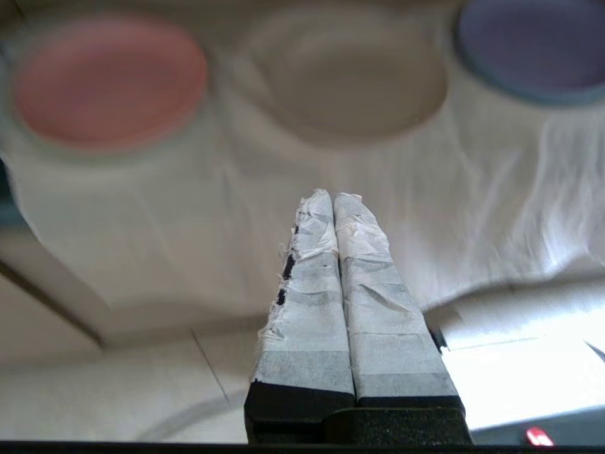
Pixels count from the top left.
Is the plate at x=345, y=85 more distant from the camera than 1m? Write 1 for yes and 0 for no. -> 0
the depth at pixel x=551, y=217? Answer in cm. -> It's roughly 52.7cm from the lens.
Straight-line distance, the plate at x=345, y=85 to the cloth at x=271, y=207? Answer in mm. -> About 166mm, straight-line.
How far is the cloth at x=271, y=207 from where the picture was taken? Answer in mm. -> The depth is 446mm.
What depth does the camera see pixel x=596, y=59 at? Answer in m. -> It's roughly 0.487m from the lens.
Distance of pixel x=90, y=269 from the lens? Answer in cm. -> Maybe 47.2cm.
